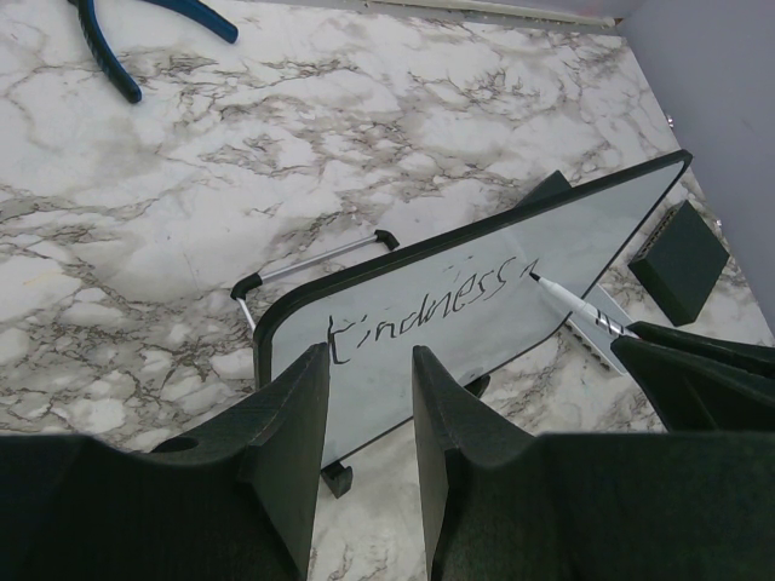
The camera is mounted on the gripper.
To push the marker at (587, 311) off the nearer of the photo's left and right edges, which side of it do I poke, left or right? Left
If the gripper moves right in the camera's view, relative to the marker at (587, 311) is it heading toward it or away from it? Toward it
